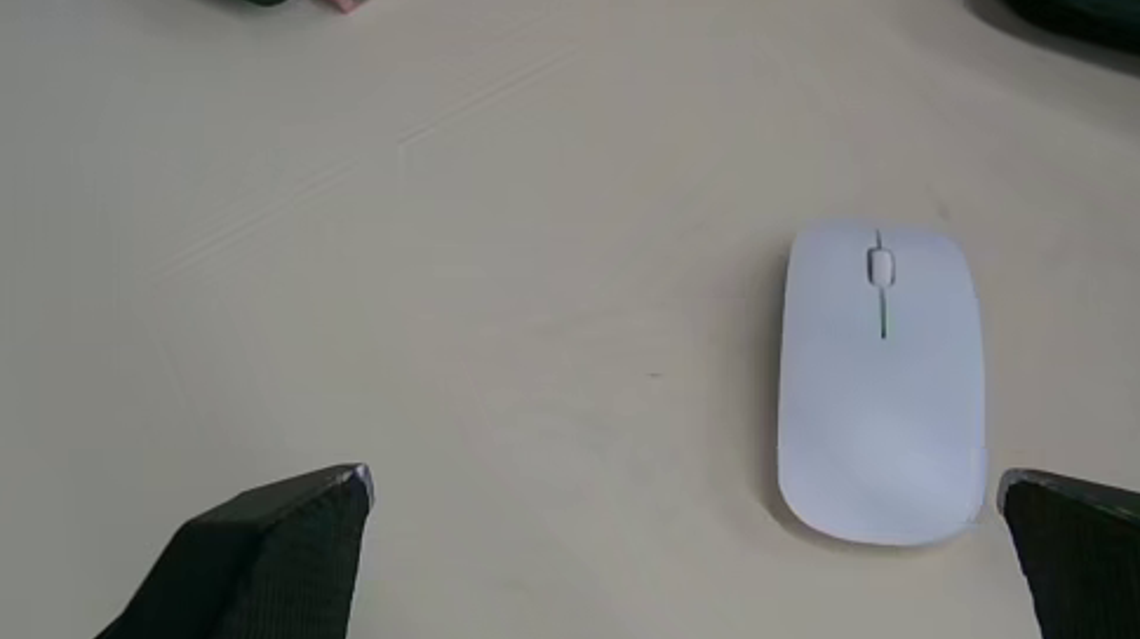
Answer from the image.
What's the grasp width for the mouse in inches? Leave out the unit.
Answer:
2.2
